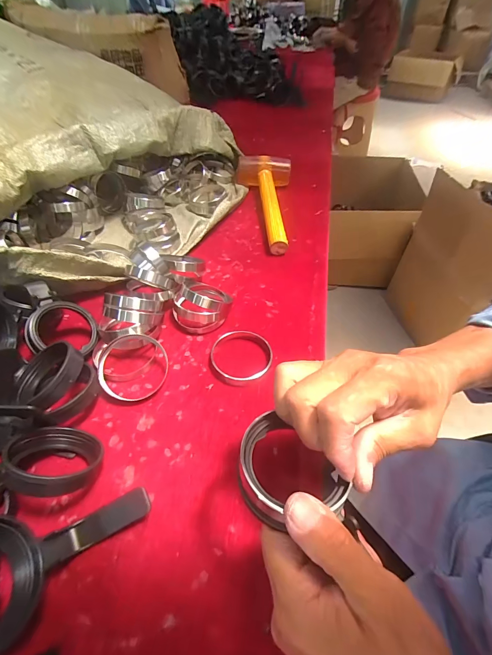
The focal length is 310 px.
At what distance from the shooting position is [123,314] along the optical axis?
0.35 meters

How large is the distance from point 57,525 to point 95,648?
0.09 meters

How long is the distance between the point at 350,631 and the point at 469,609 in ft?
0.62

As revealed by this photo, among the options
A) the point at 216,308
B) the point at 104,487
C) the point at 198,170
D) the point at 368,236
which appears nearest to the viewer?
the point at 104,487

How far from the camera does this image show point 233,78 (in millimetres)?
1215

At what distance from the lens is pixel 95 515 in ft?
0.83

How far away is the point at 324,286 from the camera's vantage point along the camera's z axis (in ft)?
1.51

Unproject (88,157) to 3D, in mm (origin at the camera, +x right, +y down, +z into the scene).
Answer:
(-242, -262, 484)

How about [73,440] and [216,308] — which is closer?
[73,440]

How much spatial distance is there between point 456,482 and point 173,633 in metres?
0.33

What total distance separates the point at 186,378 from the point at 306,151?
840mm

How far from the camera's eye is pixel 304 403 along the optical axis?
0.620ft

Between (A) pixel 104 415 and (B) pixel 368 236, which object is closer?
(A) pixel 104 415

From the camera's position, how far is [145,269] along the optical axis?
0.39 metres

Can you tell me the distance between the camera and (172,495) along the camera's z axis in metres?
0.28

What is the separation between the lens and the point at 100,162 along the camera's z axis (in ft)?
1.64

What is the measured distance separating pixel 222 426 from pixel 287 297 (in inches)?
8.41

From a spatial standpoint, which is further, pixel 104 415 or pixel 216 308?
pixel 216 308

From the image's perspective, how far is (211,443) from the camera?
30.5 centimetres

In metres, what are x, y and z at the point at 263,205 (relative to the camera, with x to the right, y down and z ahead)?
(0.034, -0.233, 0.600)

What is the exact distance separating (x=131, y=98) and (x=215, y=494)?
0.70 m

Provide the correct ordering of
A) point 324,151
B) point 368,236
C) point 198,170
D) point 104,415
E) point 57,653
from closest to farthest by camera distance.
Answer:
point 57,653
point 104,415
point 198,170
point 324,151
point 368,236

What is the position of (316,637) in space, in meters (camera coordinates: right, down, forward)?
(0.033, 0.144, 0.147)
